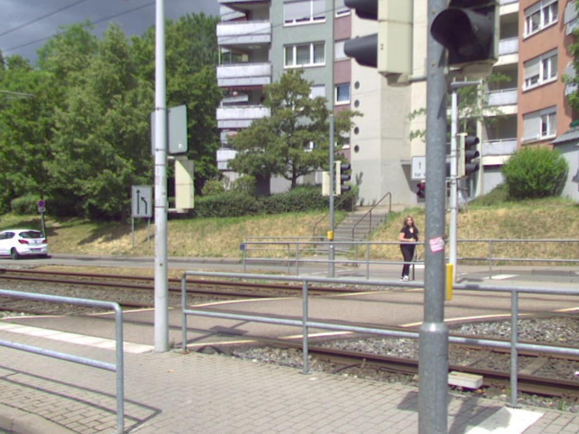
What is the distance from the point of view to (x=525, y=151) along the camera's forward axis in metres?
28.9

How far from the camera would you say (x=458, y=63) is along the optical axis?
3.23 meters

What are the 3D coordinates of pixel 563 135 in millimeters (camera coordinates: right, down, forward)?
(12924, -3767, 29714)

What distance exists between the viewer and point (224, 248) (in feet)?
90.8

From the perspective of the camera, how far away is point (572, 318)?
351 inches

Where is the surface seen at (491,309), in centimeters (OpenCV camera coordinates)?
(313, 139, 972)

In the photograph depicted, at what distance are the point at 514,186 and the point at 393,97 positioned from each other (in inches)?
435

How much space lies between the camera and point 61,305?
42.6ft

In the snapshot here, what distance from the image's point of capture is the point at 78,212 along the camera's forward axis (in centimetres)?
4736

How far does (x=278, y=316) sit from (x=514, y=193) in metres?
24.2

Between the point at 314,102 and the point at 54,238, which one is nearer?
the point at 314,102

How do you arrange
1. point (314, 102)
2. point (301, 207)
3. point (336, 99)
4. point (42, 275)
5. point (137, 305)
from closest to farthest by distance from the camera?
point (137, 305) < point (42, 275) < point (301, 207) < point (314, 102) < point (336, 99)

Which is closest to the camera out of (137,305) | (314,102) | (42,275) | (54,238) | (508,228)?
(137,305)

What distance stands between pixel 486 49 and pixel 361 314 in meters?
6.70

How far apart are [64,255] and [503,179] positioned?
80.6 feet

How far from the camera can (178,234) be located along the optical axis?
104 feet

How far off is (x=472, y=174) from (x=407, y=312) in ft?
14.8

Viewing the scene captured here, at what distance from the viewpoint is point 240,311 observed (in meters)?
10.1

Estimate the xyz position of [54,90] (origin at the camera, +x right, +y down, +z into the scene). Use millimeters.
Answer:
(-14843, -7804, 40089)

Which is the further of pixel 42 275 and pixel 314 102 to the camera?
pixel 314 102

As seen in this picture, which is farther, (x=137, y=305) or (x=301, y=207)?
(x=301, y=207)

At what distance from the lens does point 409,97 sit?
38954mm

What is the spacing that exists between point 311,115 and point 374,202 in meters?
6.65
